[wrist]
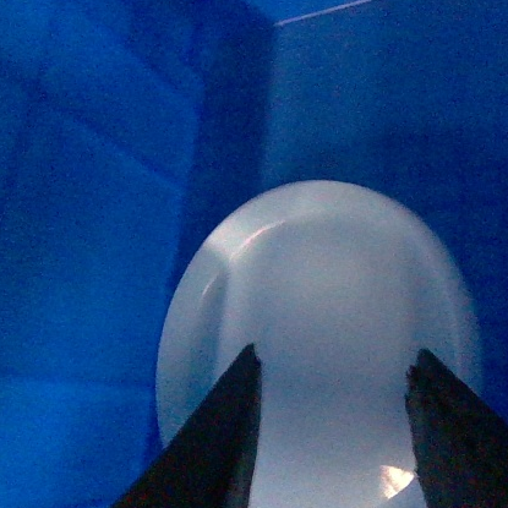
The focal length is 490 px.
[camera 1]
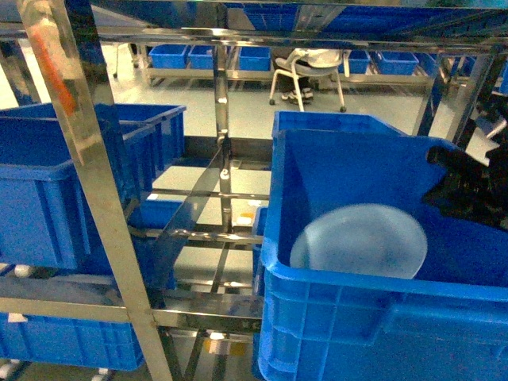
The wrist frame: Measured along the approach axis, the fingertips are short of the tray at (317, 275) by 6 in.
